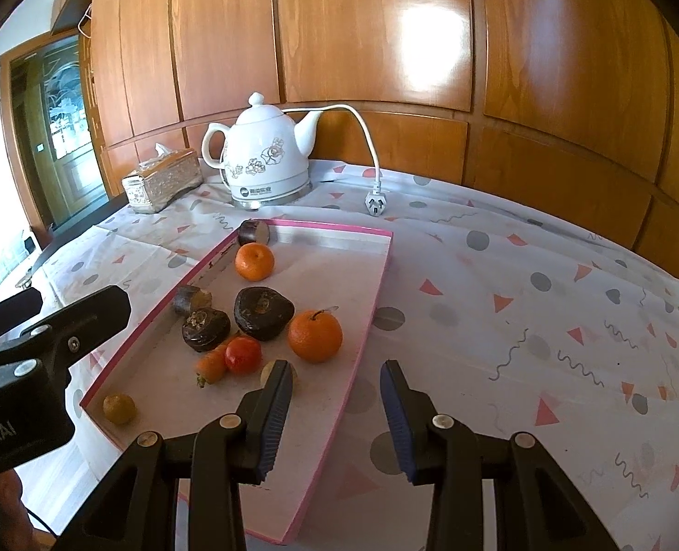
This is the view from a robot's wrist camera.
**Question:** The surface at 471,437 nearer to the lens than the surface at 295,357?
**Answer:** yes

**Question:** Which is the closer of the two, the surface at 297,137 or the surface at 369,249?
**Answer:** the surface at 369,249

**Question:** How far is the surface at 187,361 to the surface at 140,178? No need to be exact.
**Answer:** about 0.48 m

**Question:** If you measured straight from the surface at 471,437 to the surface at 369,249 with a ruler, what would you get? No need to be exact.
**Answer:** about 0.27 m

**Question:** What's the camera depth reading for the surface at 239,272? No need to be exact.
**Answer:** about 0.28 m

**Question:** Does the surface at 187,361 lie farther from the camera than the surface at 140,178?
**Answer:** no

